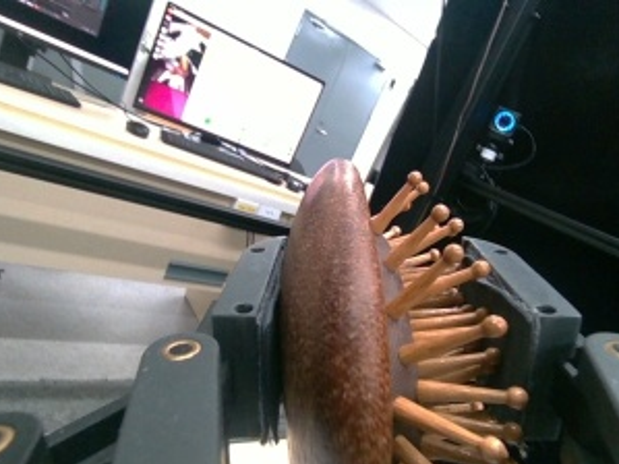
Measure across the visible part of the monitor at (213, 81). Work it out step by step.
Actual span ≈ 59.8 cm
Edges: (150, 54), (308, 122)
Apparent span = √((308 − 150)² + (122 − 54)²) = 172 px
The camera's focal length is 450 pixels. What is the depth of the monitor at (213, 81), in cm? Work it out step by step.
Depth = focal length × actual span / apparent span = 450 × 59.8 / 172 = 156.5 cm
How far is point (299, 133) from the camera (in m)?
1.766
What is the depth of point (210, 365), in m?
0.069
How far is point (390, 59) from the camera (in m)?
5.006
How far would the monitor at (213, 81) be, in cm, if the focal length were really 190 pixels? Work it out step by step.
Depth = focal length × actual span / apparent span = 190 × 59.8 / 172 = 66.1 cm
